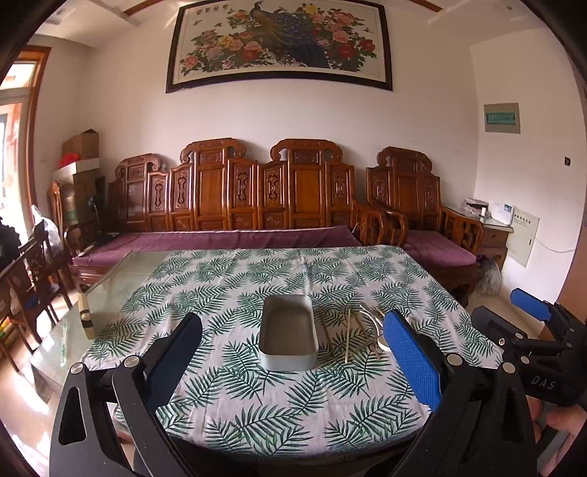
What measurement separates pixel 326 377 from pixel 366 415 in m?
0.119

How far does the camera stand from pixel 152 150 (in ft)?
4.785

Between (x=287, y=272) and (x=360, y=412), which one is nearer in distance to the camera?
(x=360, y=412)

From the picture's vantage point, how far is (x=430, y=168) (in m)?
1.548

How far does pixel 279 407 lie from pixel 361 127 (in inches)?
69.17

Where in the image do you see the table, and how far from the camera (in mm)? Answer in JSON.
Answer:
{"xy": [330, 415], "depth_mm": 321}

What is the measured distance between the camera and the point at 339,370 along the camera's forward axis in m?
0.420

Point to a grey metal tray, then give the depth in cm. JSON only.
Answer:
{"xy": [270, 358], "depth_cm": 40.3}

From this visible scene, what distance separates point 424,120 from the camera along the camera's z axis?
1.439 m

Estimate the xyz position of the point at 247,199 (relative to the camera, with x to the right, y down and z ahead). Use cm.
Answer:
(-32.4, -36.3, 156.4)

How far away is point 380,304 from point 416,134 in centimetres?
160.3

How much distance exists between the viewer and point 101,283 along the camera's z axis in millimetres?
661

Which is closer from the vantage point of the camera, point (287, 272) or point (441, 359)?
point (441, 359)

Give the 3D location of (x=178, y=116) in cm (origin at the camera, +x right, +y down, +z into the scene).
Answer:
(-90.3, -104.9, 137.6)

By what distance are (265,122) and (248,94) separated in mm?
266

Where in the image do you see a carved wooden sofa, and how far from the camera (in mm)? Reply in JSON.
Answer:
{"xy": [235, 191], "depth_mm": 1552}

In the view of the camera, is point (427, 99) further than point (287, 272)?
Yes

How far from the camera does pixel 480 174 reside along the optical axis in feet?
5.099

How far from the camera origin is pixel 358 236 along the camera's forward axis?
4.707ft

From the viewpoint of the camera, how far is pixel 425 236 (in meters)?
1.443
